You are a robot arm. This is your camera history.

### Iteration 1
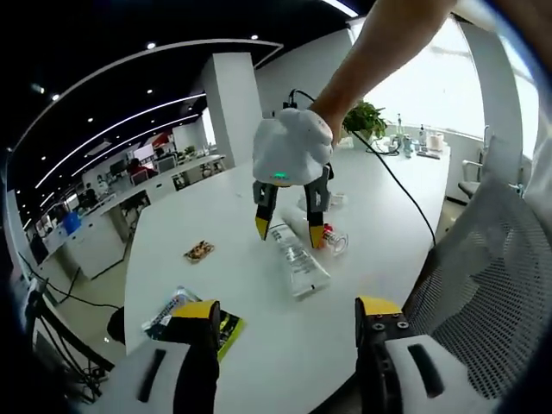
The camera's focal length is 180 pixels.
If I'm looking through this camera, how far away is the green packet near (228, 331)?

19.7 centimetres

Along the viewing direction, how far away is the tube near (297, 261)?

27.5 centimetres

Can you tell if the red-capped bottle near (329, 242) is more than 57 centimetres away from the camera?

No

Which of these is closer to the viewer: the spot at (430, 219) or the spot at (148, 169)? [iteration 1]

The spot at (430, 219)

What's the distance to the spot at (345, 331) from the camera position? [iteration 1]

17.5 centimetres


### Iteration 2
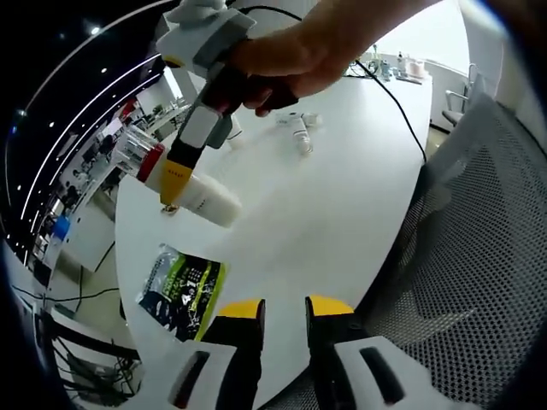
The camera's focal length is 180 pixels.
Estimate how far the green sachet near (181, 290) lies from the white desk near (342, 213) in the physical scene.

23.2 centimetres


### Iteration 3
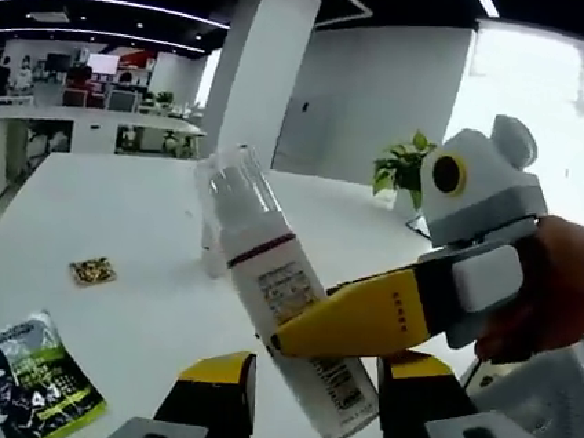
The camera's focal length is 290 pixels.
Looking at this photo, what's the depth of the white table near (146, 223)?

52.8 centimetres

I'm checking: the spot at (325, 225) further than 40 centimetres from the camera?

Yes

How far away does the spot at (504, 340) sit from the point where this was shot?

12.8 centimetres

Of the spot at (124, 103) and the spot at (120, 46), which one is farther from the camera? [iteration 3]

The spot at (120, 46)

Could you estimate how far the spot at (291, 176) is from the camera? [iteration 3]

135.2 centimetres

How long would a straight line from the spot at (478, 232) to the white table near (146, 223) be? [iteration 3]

55.3 centimetres

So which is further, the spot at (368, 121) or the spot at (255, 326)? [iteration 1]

The spot at (368, 121)

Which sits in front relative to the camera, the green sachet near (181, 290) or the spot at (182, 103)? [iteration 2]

The green sachet near (181, 290)

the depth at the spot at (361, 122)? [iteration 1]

94.3 centimetres

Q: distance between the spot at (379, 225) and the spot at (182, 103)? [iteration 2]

446.7 centimetres

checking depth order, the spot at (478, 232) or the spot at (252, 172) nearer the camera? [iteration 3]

The spot at (252, 172)

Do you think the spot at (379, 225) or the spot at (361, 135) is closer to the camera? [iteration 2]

The spot at (379, 225)

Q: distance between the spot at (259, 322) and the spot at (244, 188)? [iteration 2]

24.2 centimetres

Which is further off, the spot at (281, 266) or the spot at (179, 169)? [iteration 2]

The spot at (281, 266)

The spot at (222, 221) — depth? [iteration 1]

49.0 centimetres

